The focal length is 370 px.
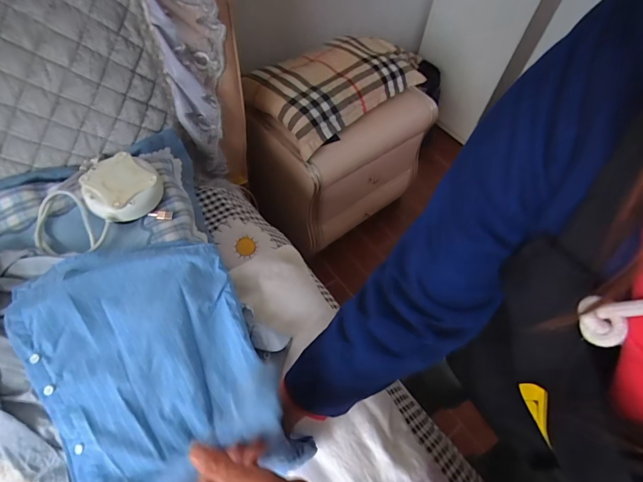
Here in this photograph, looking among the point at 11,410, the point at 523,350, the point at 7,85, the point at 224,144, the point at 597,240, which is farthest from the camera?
the point at 224,144

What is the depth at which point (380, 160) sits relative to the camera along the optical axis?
1.158 metres

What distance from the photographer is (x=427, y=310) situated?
343 mm

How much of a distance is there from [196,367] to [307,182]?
0.612 meters

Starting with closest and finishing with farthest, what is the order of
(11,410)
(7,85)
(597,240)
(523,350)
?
1. (597,240)
2. (523,350)
3. (11,410)
4. (7,85)

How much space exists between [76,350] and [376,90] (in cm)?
93.9

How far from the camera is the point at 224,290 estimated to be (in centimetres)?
55.9

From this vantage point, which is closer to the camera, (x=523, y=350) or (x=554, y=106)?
(x=554, y=106)

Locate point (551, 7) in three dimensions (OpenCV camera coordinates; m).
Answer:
(0.752, -0.765, 1.202)

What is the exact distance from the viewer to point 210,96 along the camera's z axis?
0.770 m

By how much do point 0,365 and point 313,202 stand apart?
73.6 centimetres

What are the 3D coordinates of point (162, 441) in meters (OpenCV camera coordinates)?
(-0.206, 0.259, 0.474)

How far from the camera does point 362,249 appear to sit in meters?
1.396

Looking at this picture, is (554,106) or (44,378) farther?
(44,378)

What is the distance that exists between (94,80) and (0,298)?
0.374m

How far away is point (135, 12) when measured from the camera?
632mm

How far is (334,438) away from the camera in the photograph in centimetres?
50.7

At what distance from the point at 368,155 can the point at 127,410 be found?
884 millimetres

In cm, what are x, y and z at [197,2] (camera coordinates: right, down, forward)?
(-22.4, -43.1, 66.1)

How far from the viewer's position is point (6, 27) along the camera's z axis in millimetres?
536

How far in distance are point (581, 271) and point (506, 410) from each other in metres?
0.451

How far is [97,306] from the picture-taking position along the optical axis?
50.4 cm

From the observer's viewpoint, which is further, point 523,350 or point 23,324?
point 23,324
